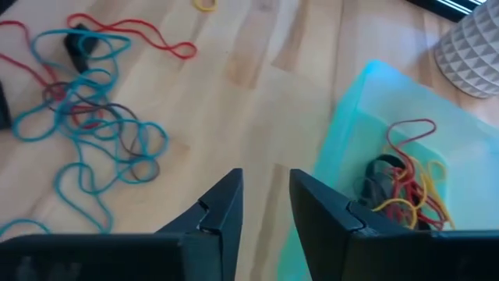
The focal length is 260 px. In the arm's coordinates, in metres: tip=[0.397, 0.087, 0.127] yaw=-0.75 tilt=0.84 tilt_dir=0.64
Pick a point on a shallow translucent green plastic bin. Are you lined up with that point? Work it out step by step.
Shallow translucent green plastic bin: at (385, 98)
Where the gripper would land if lowered vertically: (229, 226)
Gap right in the picture ≈ 0.181 m
Gap up in the picture ≈ 0.149 m
Picture right, in the arm's axes = (cos(yaw), sin(yaw)) = (cos(-0.75), sin(-0.75)) = (0.732, -0.682)
Picture up, in the arm's axes = (-sin(yaw), cos(yaw)) = (0.682, 0.732)
Move = gap right · picture right + gap up · picture up = 0.181 · (0.732, -0.682) + 0.149 · (0.682, 0.732) = (0.234, -0.014) m
Goal = tip + move = (0.397, 0.087) + (0.234, -0.014) = (0.631, 0.073) m
Distance to move = √(0.234² + (-0.014)²) = 0.234 m
Lined up (within 0.02 m)? 0.234 ≥ 0.02, so no
